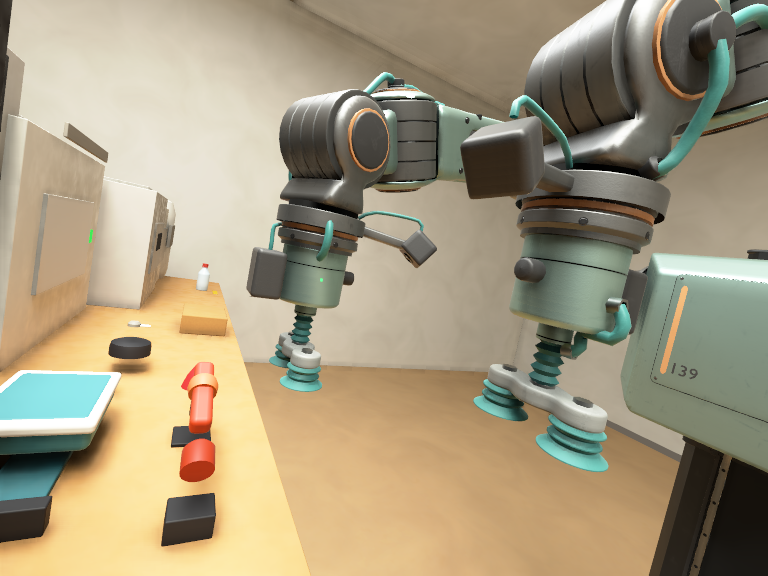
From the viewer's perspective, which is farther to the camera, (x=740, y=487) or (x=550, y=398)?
(x=740, y=487)

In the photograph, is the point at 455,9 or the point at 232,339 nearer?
the point at 232,339

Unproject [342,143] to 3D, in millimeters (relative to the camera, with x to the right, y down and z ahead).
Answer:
(-29, -100, 249)

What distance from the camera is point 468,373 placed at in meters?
4.294

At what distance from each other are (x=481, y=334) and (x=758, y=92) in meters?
4.380

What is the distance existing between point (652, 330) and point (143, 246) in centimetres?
144.9

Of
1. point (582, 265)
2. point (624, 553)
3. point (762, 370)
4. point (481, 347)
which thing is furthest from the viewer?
point (481, 347)

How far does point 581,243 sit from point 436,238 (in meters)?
3.769

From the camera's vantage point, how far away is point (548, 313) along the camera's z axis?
0.576ft

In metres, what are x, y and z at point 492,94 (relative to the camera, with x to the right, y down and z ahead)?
(1.112, -1.984, 3.699)

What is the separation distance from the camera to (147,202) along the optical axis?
4.059 ft

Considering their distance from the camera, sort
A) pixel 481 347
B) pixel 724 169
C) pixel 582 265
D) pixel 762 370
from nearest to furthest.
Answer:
pixel 582 265 < pixel 762 370 < pixel 724 169 < pixel 481 347

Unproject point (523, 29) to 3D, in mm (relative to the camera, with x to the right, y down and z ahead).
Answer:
(1036, -1919, 2679)

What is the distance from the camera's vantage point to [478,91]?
369.6 cm

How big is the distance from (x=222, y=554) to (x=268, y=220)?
9.635 ft

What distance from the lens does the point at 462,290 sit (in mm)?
4149

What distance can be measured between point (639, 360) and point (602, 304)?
1.742 feet

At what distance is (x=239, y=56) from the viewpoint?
109.77 inches

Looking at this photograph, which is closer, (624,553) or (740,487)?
(740,487)

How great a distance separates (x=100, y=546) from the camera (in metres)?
0.370

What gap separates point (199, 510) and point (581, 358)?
14.044ft

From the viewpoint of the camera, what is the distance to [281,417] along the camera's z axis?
7.629 ft

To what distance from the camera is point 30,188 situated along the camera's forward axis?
0.670m
